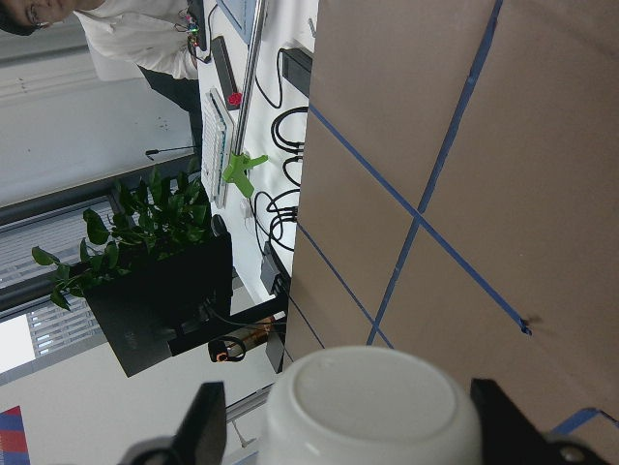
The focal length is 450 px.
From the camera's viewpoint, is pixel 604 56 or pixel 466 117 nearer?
pixel 604 56

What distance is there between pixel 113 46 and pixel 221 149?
0.548 meters

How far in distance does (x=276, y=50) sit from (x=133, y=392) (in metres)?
2.092

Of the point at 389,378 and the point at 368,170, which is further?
the point at 368,170

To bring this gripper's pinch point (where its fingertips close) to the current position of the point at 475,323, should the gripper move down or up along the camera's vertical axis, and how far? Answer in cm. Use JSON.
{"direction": "down", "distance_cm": 4.0}

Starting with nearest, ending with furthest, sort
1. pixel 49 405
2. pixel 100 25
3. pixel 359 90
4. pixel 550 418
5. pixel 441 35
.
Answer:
1. pixel 441 35
2. pixel 550 418
3. pixel 359 90
4. pixel 100 25
5. pixel 49 405

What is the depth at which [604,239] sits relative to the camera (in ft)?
1.064

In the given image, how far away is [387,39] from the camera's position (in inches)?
17.56

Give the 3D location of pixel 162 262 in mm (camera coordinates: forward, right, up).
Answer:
(912, -310, -66)

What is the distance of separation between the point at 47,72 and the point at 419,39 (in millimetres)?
3170

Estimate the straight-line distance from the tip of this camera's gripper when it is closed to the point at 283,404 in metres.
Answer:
0.050

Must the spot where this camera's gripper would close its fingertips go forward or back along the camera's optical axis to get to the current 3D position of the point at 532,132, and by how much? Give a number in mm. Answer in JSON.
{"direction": "forward", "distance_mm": 185}

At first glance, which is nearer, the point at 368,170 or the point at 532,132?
the point at 532,132

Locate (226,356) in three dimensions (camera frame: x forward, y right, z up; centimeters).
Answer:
(133.2, -26.2, -37.9)

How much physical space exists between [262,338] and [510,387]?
38.09 inches

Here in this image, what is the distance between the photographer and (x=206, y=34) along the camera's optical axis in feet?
3.468

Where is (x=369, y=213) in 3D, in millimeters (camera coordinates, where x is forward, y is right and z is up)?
(585, 72, 21)

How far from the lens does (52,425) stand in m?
2.169

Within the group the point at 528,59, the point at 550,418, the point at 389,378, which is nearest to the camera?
the point at 389,378

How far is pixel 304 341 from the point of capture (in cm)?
101.1

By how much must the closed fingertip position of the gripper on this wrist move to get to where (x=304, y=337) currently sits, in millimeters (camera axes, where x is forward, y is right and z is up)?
(844, -35, -182)

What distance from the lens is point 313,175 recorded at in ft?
2.241

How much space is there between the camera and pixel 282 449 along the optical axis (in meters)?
0.111

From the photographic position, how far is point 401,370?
0.122 m

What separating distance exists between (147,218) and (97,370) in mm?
907

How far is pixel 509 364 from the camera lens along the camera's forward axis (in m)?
0.457

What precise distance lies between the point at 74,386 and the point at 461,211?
8.096 feet
